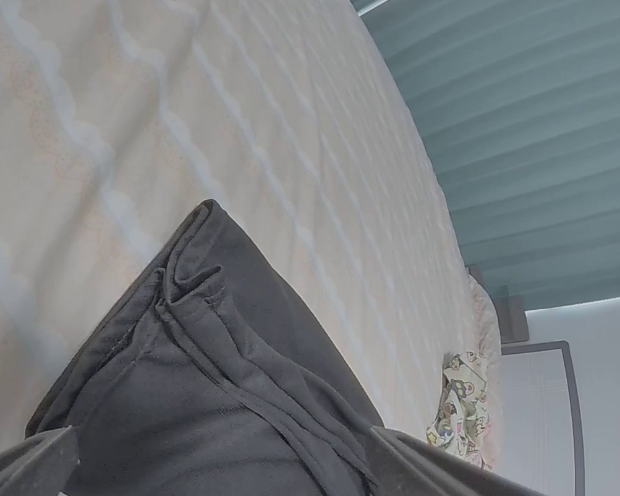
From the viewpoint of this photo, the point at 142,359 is 13.5 centimetres away.
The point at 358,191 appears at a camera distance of 46.7 centimetres.
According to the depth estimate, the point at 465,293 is 120.2 centimetres from the camera.
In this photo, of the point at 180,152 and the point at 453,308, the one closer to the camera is the point at 180,152.
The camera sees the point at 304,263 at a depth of 29.9 centimetres.
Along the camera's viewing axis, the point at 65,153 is 13.0 centimetres out.
